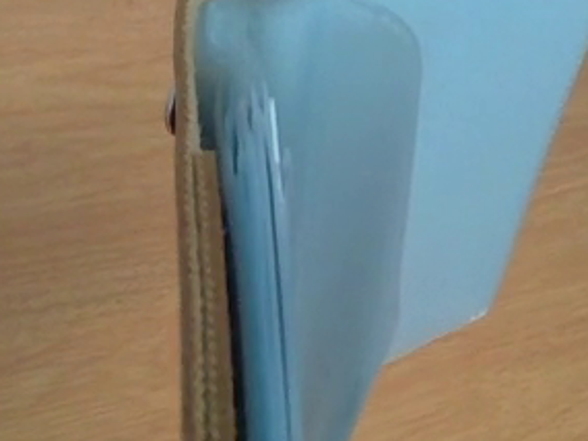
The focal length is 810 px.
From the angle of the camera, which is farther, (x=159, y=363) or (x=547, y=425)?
(x=547, y=425)

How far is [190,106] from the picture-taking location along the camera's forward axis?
7.9 centimetres

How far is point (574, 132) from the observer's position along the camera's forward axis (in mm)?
525

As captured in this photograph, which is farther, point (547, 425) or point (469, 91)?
point (547, 425)

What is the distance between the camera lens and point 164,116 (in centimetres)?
43.7

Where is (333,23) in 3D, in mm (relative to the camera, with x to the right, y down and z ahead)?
(4, -21, 89)

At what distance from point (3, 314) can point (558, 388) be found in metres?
0.260

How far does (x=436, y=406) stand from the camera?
0.365 metres

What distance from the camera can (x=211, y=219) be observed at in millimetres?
71

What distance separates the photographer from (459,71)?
0.355 feet

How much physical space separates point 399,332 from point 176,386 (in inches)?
8.02

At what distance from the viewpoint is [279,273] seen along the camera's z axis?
2.72 inches

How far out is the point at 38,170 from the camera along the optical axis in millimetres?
394

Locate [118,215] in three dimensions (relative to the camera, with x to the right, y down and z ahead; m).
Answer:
(-0.085, -0.002, 0.388)

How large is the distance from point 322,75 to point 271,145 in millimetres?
19

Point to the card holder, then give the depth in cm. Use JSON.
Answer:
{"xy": [225, 287], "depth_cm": 6.8}

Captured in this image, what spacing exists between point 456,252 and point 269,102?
0.242ft

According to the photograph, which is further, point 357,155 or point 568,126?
point 568,126
